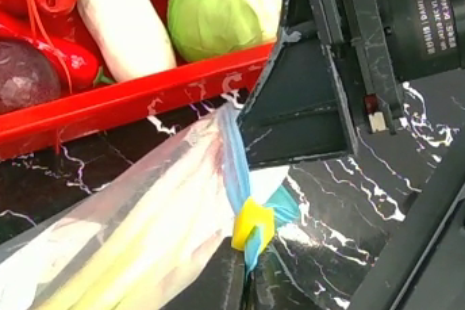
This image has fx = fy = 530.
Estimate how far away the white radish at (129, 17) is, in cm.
42.6
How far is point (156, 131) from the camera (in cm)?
44.0
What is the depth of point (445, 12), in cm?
24.1
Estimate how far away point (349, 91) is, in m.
0.260
